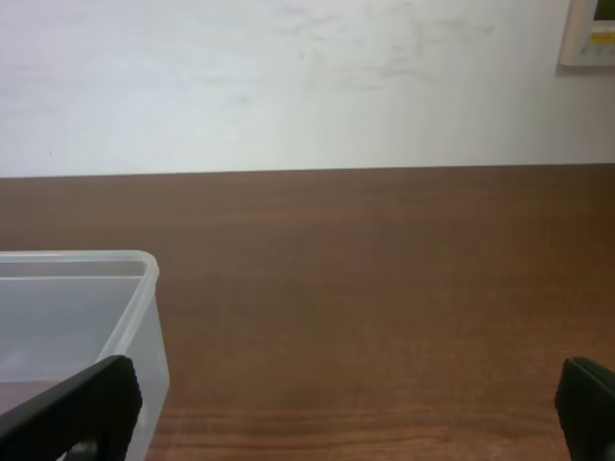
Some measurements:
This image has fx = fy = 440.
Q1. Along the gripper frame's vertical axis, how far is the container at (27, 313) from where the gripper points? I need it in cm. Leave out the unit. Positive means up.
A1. -10.0

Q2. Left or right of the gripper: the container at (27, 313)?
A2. left

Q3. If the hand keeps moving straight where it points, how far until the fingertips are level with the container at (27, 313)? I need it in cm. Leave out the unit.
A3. 15.2

